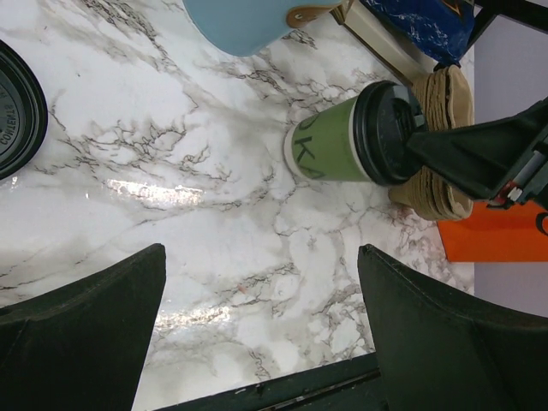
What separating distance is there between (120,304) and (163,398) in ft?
0.670

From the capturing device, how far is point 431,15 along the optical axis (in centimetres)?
44.7

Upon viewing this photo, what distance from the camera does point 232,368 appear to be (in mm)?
307

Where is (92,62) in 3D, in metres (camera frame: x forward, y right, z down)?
(0.238, -0.132, -0.106)

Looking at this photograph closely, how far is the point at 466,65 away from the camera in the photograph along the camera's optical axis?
761mm

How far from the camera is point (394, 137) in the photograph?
27.3 centimetres

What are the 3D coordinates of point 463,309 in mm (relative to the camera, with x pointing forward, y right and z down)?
(76, 43, 23)

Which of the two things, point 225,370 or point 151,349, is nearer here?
point 151,349

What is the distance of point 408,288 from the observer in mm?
94

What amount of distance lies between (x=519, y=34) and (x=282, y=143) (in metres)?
0.783

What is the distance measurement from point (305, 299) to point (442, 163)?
200mm

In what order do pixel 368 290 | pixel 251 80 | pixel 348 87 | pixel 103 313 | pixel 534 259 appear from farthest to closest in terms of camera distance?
pixel 534 259, pixel 348 87, pixel 251 80, pixel 368 290, pixel 103 313

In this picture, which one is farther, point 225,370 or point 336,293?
point 336,293

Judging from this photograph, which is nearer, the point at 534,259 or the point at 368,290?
the point at 368,290

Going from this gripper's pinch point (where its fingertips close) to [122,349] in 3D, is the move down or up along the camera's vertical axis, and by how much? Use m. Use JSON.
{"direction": "down", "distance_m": 0.026}

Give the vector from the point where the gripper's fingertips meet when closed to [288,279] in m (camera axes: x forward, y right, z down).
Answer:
(0.210, 0.020, 0.056)

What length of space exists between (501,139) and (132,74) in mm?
297

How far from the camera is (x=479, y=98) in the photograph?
0.817 meters

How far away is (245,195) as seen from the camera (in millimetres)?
325

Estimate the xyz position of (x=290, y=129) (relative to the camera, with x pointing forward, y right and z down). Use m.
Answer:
(0.365, 0.016, -0.087)

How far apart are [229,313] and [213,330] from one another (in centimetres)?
2.1

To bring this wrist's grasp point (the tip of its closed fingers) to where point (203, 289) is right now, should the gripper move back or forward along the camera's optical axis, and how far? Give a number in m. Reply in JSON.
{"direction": "forward", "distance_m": 0.142}

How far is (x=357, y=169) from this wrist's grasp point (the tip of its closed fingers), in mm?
158

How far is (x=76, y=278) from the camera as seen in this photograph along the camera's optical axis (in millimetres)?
226

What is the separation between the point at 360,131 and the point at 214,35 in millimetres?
157

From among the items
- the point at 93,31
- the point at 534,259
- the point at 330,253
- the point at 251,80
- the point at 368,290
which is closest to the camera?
the point at 368,290

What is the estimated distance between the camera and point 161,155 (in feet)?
0.886
